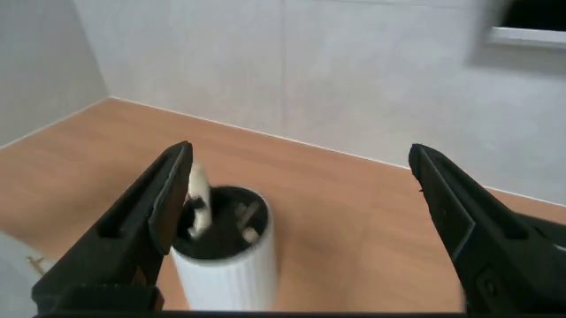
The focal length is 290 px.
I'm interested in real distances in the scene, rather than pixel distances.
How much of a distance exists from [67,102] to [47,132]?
129 mm

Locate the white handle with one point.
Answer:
[202,187]

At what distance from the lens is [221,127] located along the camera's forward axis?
1.034 m

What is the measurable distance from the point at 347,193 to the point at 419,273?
259mm

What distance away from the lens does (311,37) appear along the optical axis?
2.376ft

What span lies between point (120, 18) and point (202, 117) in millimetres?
404

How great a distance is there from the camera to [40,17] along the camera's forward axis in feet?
2.987

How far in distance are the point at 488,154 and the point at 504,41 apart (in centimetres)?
30.6

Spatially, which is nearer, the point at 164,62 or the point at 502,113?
the point at 502,113

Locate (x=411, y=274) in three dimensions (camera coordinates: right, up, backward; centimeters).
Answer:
(26.9, -23.8, -58.7)

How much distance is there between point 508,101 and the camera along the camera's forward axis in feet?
2.083

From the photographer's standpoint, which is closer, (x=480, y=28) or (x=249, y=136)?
(x=480, y=28)

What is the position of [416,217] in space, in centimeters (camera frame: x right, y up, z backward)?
(33.8, -14.7, -71.0)

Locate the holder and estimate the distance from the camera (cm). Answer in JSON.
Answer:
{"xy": [221, 265], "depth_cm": 37.0}

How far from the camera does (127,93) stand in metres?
1.126

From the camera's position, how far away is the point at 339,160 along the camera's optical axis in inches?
34.90

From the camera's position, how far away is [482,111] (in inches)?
26.26

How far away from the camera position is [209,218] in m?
0.418

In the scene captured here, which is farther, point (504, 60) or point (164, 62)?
point (164, 62)
